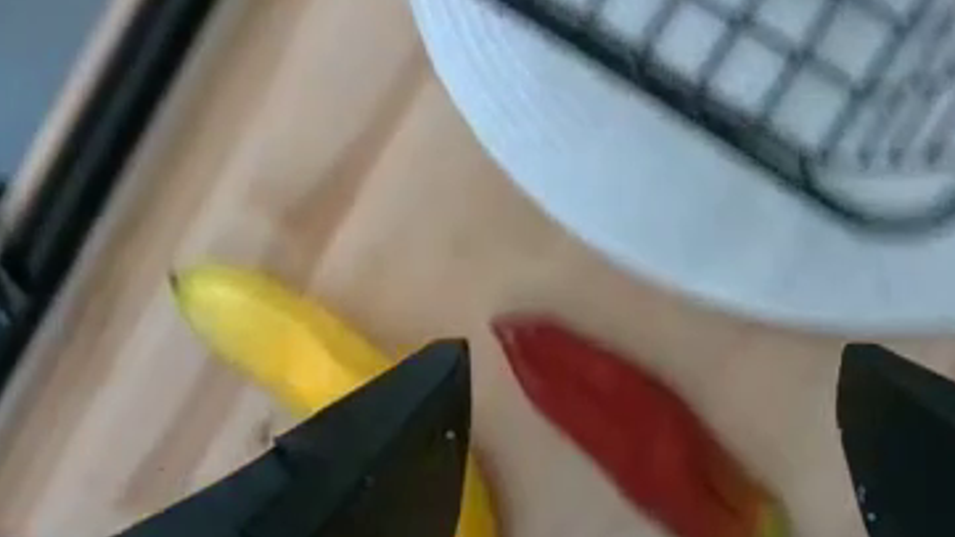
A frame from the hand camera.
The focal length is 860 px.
> Please estimate how far the red chili near x=636, y=445 lies ahead of the gripper tips along its pointing axis. In cm, please.
Approximately 15.4 centimeters.
> My camera shows the red chili near x=636, y=445; should I move up or down in this frame to point straight at it?
Should be down.
